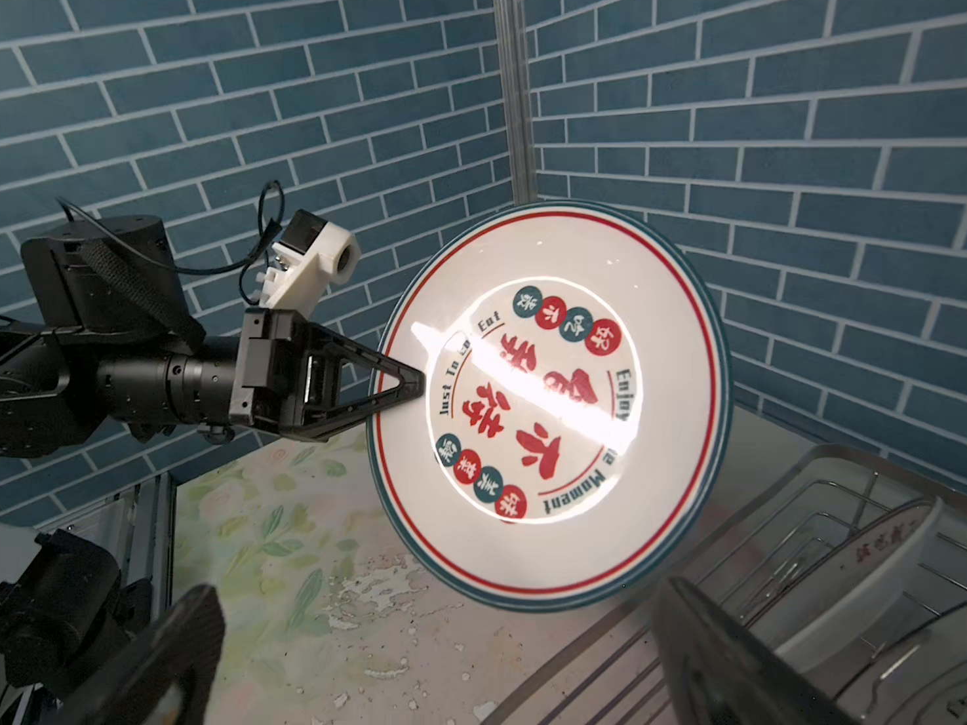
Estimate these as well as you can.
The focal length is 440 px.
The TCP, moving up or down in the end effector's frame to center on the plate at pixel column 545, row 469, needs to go 6cm down.
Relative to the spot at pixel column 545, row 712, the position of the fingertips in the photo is higher.
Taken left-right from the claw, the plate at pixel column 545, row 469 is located 6cm to the right.
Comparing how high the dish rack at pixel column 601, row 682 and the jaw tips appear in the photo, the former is lower.
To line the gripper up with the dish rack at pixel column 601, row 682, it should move 14cm to the right and 30cm down.
